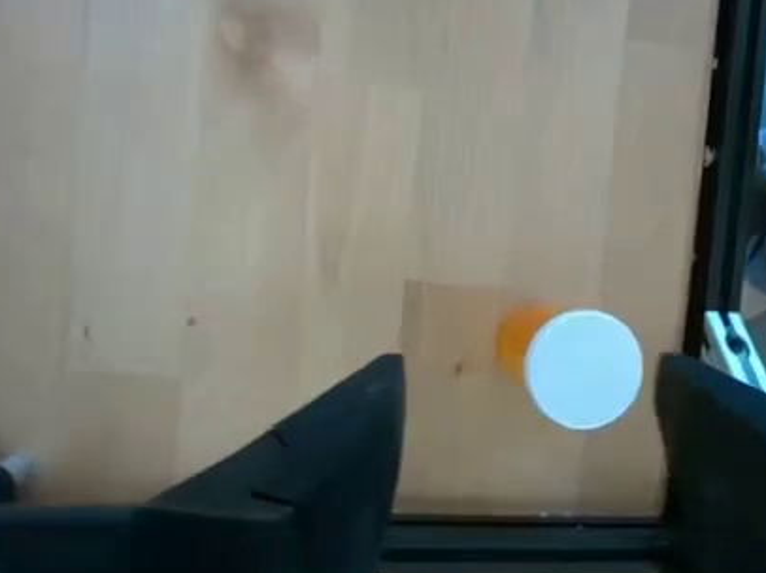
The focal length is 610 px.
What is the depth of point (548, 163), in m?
0.29
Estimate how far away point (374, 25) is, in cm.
27.0
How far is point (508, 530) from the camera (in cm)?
28.5
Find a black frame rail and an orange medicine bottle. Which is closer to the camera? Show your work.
Black frame rail: at (736, 159), depth ≈ 31.4 cm
Orange medicine bottle: at (582, 368), depth ≈ 23.5 cm
Comparison: 23.5 < 31.4
Closer to the camera: orange medicine bottle
